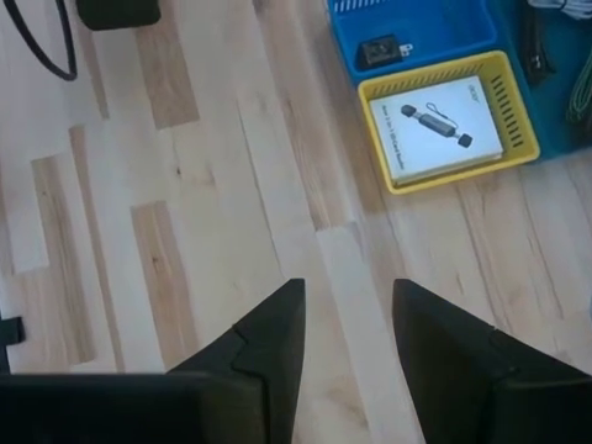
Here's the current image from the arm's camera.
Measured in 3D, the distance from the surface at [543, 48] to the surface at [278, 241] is 351 mm.
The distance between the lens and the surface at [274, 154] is 425 mm.
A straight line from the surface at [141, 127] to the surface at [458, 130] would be 327 mm long.
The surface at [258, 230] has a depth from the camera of 413 mm.
